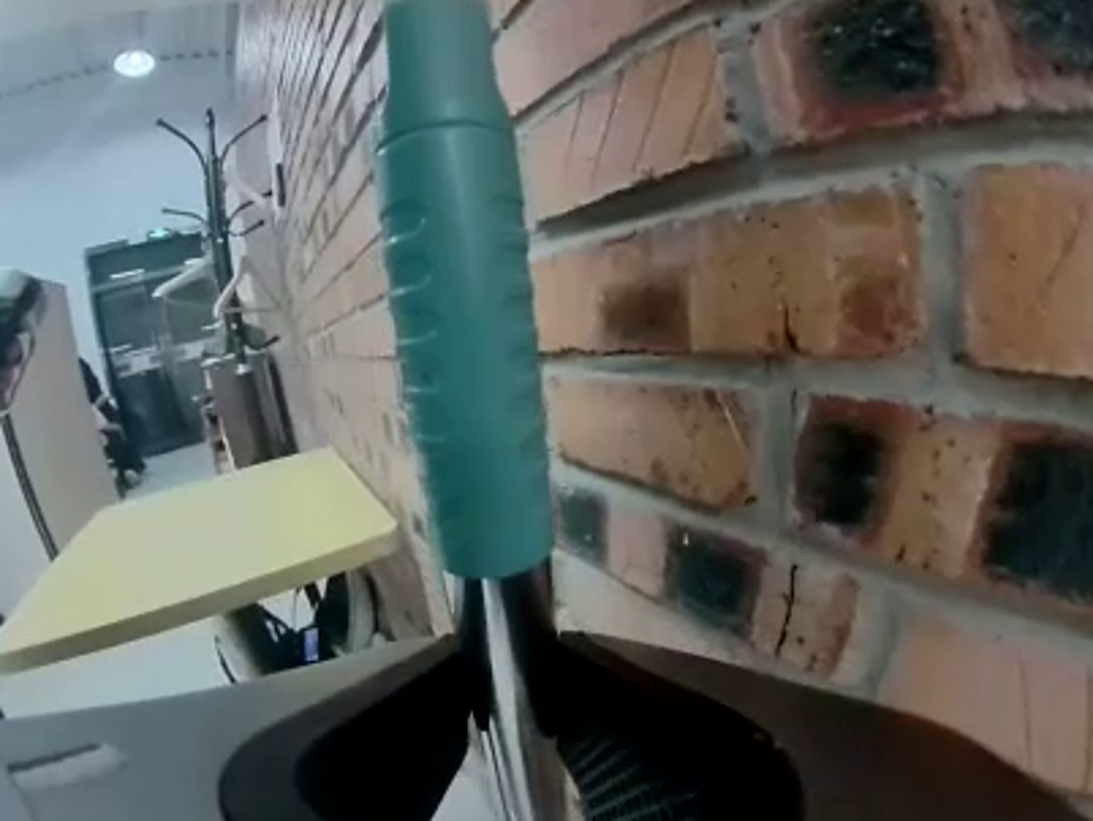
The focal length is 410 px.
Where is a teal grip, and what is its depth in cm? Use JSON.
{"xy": [444, 159], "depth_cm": 6.5}
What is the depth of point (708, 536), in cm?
15.4
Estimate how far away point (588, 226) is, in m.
0.16
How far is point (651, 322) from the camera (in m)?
0.15
